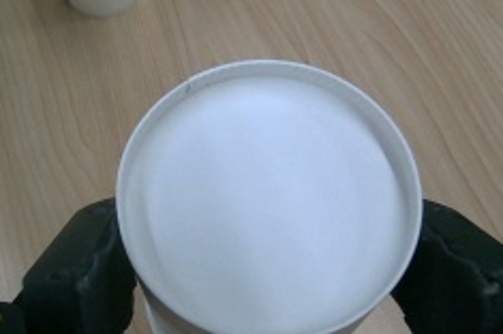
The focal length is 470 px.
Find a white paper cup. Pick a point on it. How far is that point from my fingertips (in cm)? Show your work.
Where the fingertips would meet: at (260, 232), depth ≈ 11.2 cm
White paper cup: at (270, 204), depth ≈ 8.5 cm
Forward = object depth − fingertip depth = 8.5 − 11.2 = -2.7 cm
Right of the fingertips ≈ 0.0 cm
Down from the fingertips ≈ -0.7 cm
Distance = √(forward² + right² + down²) = √((-2.7)² + 0.0² + (-0.7)²) = 2.8 cm
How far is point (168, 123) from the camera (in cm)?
9.1
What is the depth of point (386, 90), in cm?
29.7
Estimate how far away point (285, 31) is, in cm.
31.8
